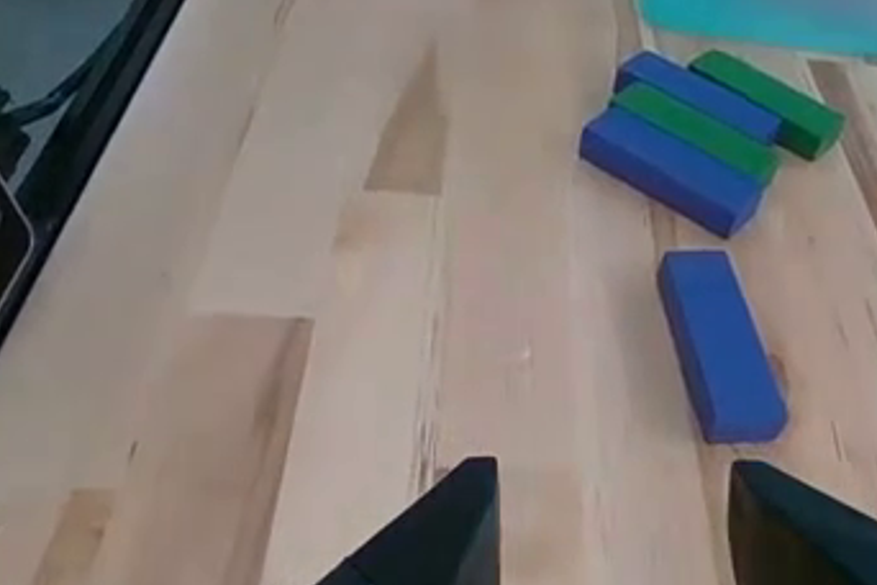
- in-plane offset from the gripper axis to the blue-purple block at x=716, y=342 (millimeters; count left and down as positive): [-43, 41]
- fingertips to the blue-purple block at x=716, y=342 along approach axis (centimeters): 16.8
